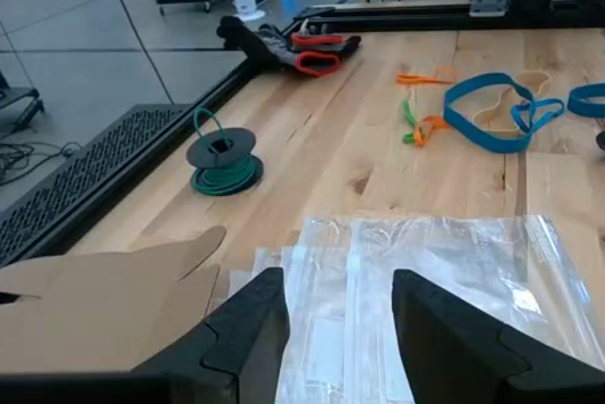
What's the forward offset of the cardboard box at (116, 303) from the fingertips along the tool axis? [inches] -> 5.4 inches
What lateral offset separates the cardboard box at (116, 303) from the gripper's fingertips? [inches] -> 5.1 inches left
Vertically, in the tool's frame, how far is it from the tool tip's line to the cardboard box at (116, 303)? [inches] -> 3.5 inches down
